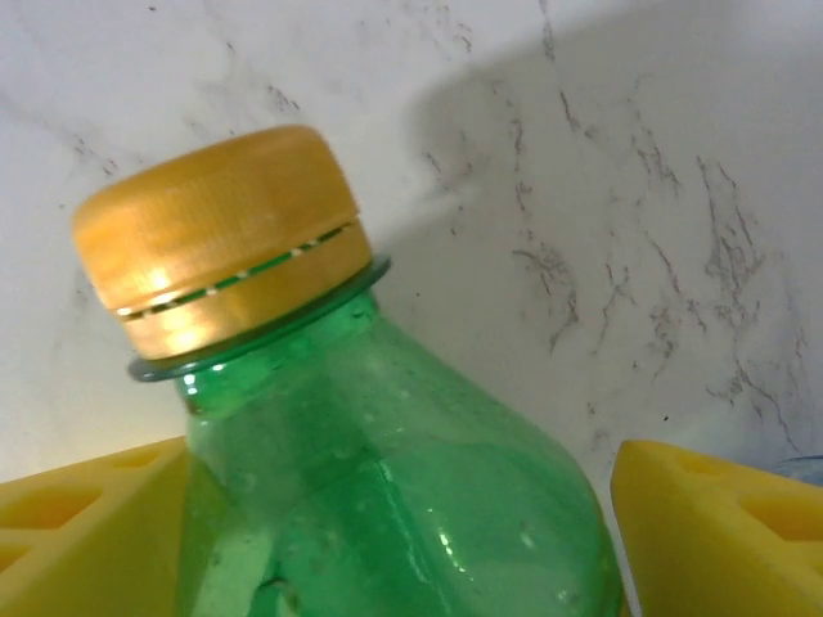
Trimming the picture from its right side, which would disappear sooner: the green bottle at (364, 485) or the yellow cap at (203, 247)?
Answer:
the green bottle
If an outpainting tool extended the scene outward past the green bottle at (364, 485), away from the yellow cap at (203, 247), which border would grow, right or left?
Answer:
right
